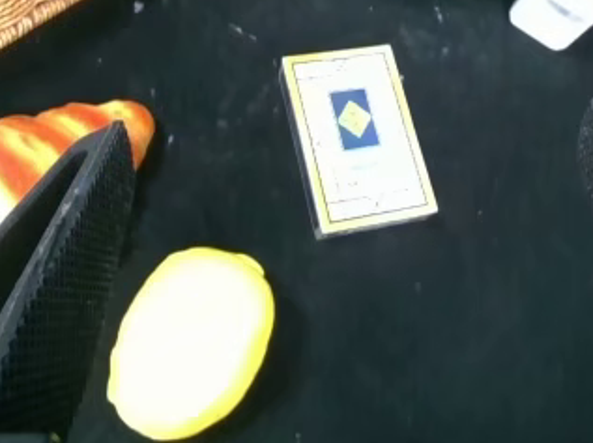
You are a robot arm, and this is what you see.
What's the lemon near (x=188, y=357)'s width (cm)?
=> 5.5
